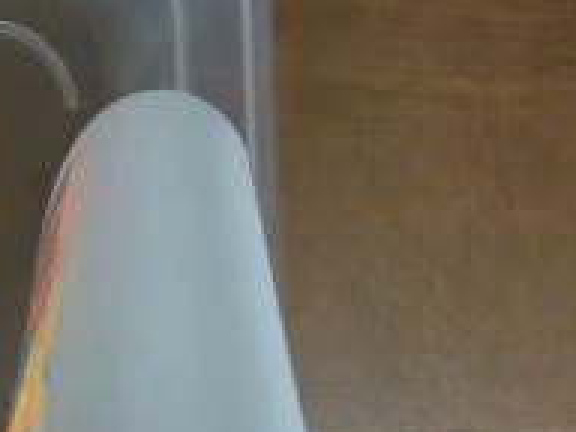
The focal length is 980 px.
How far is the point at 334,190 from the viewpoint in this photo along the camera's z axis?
0.299 metres

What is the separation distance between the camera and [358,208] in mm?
302

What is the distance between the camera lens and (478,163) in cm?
31.8

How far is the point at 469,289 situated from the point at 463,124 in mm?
51

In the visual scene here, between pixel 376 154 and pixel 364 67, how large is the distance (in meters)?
0.026

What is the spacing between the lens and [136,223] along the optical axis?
11.0cm

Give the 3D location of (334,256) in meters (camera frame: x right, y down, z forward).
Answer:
(0.013, 0.013, 0.300)

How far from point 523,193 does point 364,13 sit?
0.254 feet

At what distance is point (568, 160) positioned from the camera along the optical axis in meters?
0.331

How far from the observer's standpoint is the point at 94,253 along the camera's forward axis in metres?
0.106

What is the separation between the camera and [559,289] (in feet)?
1.088

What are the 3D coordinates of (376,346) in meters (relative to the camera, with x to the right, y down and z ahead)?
(0.027, 0.041, 0.307)

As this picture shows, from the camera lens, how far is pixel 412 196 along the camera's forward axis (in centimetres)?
30.9

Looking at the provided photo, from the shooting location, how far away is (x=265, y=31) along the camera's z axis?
0.605 feet

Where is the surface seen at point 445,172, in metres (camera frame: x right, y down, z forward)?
(0.047, -0.012, 0.313)
